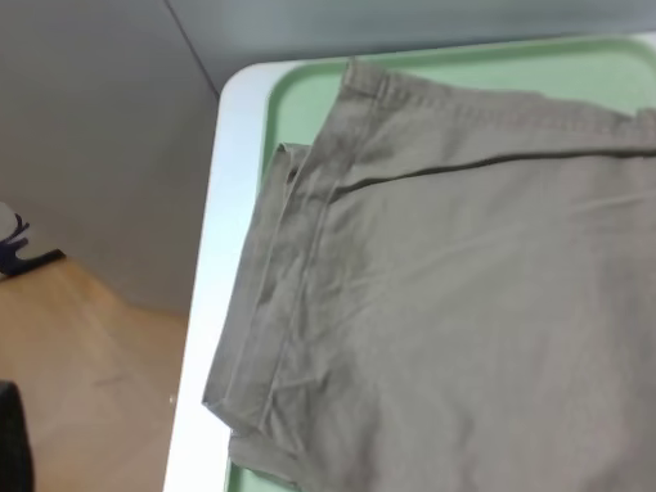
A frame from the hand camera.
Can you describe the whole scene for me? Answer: A grayish-brown cloth with stitched seams and folds covers much of a pale green surface edged in white. Smooth gray panels stand behind and to the left of it. At the lower left there is a tan, wood-colored floor, with some dark objects partly visible at the photo's left edge.
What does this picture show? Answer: A piece of grayish-brown fabric lies over a light green surface with a white rim, beside a gray panel and a tan floor.
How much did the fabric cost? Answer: The photo can't tell.
How far into the scene is pixel 598,194, counting from the camera? Answer: approximately 416 mm
